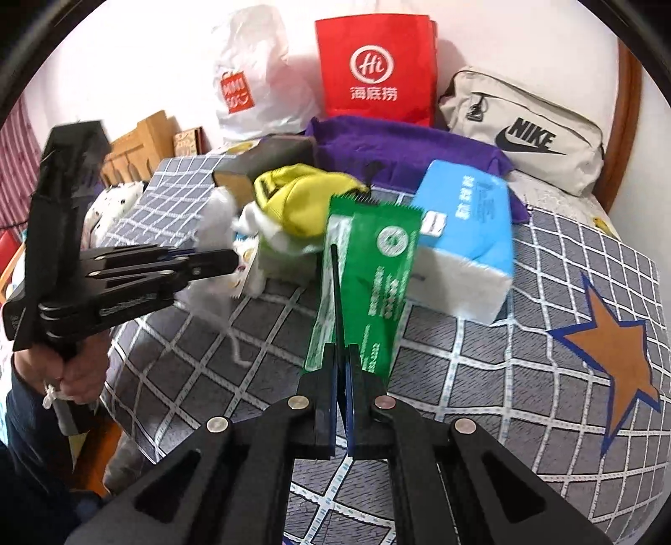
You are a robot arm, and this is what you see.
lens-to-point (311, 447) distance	0.064 metres
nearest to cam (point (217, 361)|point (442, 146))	point (217, 361)
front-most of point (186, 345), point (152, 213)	point (186, 345)
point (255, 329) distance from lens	0.191 metres
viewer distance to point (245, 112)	0.440 metres
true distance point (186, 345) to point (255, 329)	0.064 metres
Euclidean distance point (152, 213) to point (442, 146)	0.522 metres
